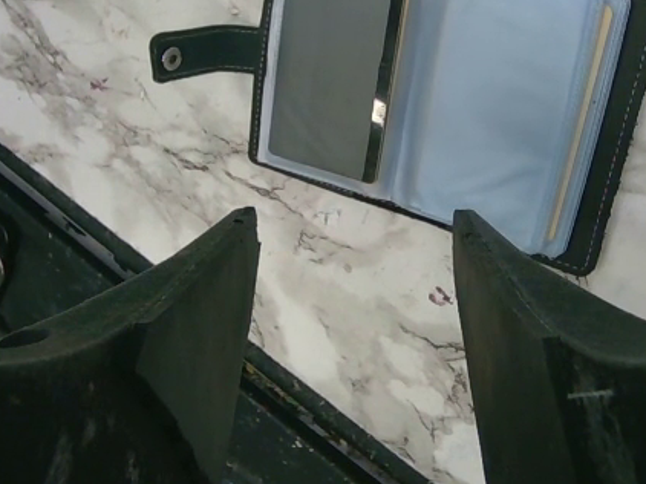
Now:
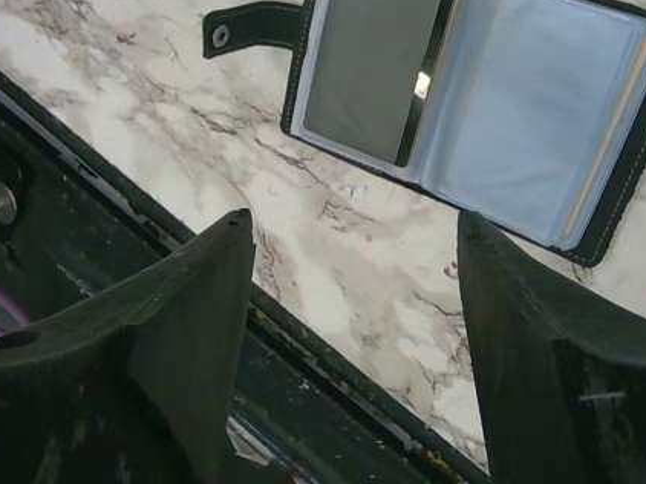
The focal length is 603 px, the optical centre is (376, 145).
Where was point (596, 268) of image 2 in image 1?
[591, 277]
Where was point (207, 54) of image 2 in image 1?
[158, 78]
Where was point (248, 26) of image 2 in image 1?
[203, 50]
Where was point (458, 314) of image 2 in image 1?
[449, 345]
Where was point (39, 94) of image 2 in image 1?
[22, 151]
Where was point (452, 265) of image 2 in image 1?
[437, 288]
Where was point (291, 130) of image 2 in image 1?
[258, 158]
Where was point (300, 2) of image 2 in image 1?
[257, 23]
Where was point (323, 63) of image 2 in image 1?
[283, 81]
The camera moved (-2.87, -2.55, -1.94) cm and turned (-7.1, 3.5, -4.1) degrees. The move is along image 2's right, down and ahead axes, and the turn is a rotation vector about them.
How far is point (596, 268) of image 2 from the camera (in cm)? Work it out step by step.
Match in image 1: (591, 277)
Lens distortion: small
Without the rotation = (591, 277) rotated by (7.1, -3.5, 4.1) degrees = (540, 212)
Shift in x = 540 - 596 = -56 px
Pixels from centre = 540 - 376 = 164 px
Depth = (focal length · move right - pixels from centre · move ahead) / shift = (603 · (-2.87) - 164 · (-1.94)) / (-56) = (-1730.61 - (-318.16)) / (-56) = -1412.45 / (-56) = 25.2 cm
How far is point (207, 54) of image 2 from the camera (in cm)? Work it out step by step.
Match in image 1: (158, 78)
Lens distortion: small
Without the rotation = (158, 78) rotated by (7.1, -3.5, 4.1) degrees = (118, -19)
Shift in x = 118 - 207 = -89 px
Pixels from centre = 118 - 376 = -258 px
Depth = (focal length · move right - pixels from centre · move ahead) / shift = (603 · (-2.87) - (-258) · (-1.94)) / (-89) = (-1730.61 - 500.52) / (-89) = -2231.13 / (-89) = 25.1 cm
